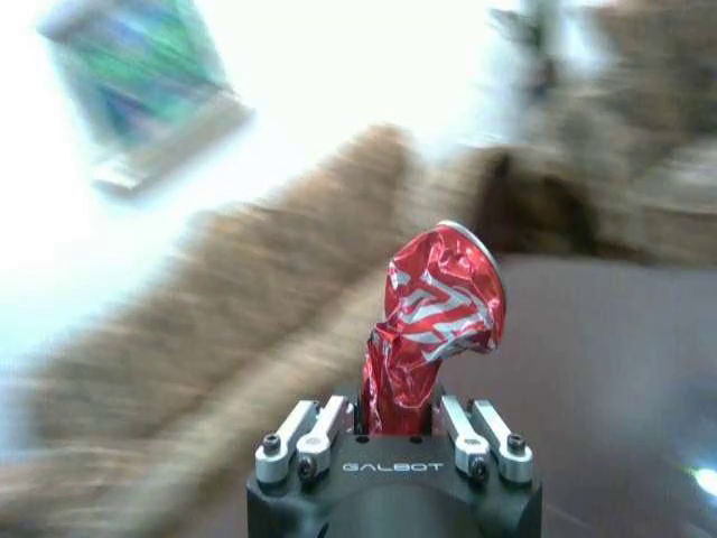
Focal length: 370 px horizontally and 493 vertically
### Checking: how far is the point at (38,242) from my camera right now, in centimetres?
roughly 170.3 centimetres

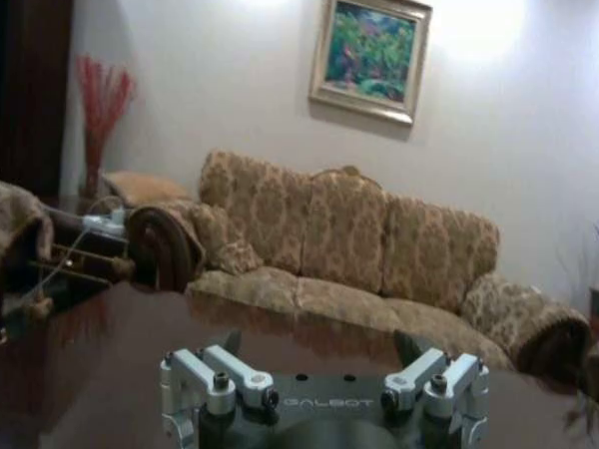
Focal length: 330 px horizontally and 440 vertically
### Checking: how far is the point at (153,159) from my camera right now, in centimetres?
roughly 251.4 centimetres

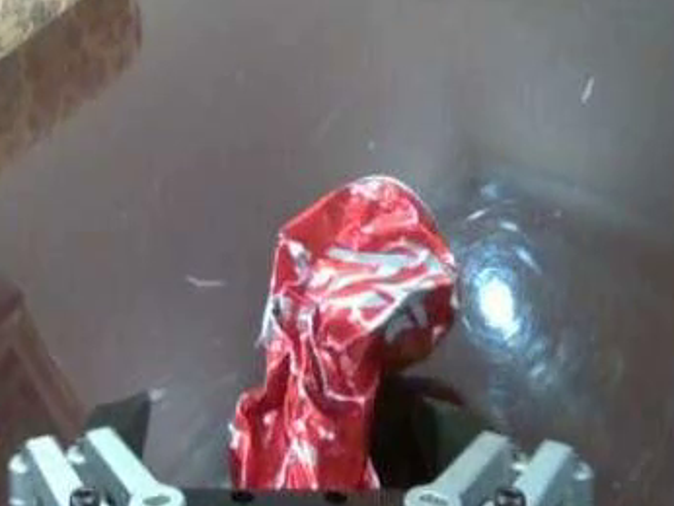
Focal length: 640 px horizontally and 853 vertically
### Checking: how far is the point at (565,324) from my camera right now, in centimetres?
roughly 23.5 centimetres

